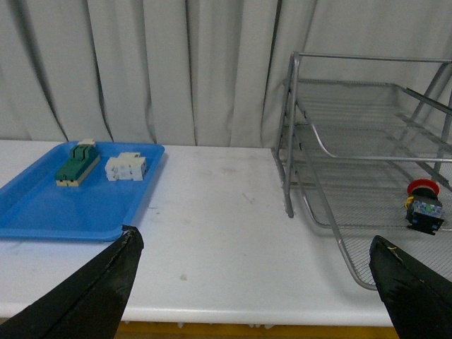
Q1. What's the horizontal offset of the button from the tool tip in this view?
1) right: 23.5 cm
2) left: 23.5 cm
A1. 1)

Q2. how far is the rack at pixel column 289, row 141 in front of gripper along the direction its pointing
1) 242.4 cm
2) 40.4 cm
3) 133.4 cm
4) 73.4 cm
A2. 2)

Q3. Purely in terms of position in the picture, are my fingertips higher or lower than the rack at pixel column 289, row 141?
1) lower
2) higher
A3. 1)

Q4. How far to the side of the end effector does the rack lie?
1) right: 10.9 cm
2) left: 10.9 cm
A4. 1)

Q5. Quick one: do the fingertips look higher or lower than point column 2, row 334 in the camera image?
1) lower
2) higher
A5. 2)

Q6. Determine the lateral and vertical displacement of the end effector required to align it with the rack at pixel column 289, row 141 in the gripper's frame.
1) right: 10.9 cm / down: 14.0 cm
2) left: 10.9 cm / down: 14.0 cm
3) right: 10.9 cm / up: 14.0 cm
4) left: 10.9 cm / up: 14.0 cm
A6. 1)

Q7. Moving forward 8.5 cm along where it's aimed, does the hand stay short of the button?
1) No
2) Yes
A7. 2)

